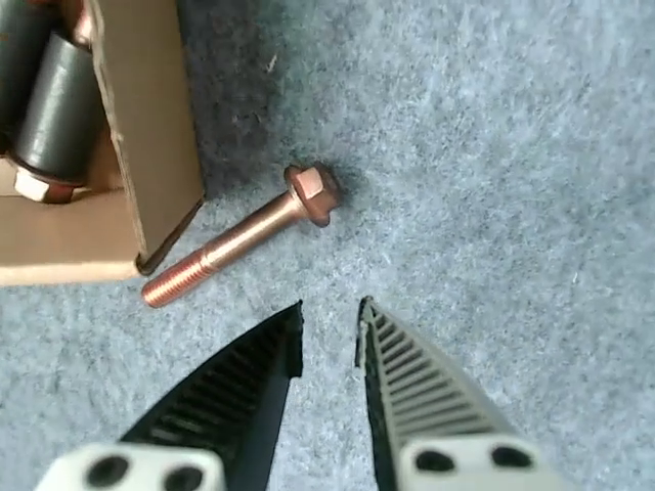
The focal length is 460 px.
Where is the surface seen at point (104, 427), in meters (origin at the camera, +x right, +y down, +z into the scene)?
(-0.091, 0.074, 0.189)

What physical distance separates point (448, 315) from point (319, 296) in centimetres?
4.6

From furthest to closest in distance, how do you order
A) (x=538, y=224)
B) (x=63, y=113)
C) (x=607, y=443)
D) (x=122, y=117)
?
(x=607, y=443) → (x=538, y=224) → (x=63, y=113) → (x=122, y=117)

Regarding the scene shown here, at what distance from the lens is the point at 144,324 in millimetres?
169

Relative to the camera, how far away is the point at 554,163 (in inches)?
5.50

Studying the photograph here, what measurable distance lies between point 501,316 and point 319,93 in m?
0.097

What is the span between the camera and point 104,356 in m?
0.175

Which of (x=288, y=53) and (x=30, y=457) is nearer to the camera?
(x=288, y=53)

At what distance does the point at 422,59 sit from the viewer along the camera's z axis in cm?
12.9

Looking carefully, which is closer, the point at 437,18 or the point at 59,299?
the point at 437,18

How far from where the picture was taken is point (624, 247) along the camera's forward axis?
15.0cm

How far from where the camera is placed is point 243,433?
0.084m

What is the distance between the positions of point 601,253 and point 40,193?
0.560 feet

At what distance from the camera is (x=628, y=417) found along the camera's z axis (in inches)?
7.02

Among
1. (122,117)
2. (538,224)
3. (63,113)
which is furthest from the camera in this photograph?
(538,224)

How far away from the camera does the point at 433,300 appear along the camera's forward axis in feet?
0.524

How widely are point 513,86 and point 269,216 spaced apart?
8.0cm

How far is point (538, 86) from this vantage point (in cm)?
13.1

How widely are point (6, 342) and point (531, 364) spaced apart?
0.196 m

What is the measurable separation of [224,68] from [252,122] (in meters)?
0.017

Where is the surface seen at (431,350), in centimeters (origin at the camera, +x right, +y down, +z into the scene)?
(2.4, 2.4, 10.7)

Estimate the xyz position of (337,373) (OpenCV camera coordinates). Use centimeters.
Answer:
(0.4, 4.9, 17.4)

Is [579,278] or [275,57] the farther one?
[579,278]
